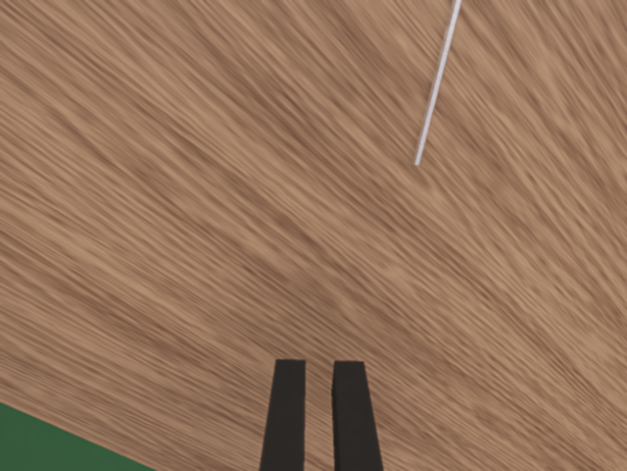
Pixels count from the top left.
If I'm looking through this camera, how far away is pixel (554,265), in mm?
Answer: 219 millimetres
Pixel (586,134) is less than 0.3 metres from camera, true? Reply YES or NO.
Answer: YES
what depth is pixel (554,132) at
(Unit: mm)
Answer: 180 millimetres
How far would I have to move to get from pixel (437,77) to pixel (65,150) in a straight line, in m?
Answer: 0.148 metres
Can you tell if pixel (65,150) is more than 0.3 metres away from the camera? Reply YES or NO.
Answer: NO
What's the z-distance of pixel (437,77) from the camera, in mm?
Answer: 165 millimetres
